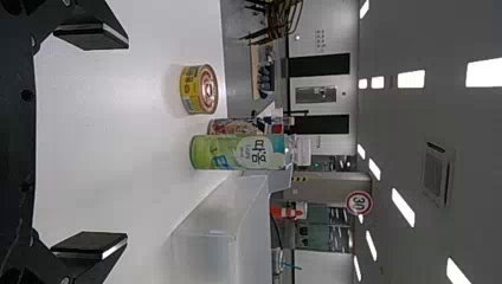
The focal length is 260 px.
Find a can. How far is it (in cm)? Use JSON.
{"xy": [198, 79], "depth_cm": 37.0}
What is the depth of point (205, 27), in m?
0.462
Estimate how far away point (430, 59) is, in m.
3.923
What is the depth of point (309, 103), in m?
10.208
